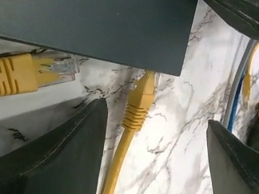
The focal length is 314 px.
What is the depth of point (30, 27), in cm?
8.5
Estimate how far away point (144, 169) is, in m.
0.22
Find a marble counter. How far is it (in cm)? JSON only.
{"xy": [176, 155], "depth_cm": 26.0}
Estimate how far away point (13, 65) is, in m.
0.10
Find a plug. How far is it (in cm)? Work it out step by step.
Location: (9, 74)
Endpoints: (13, 56), (19, 92)
Size in pixels = √((19 − 13)² + (92 − 56)²) = 36 px
Physical size ≈ 1.2 cm
Distance from the camera = focal length × physical size ÷ size in pixels = 314 × 1.2 ÷ 36 = 10.5 cm
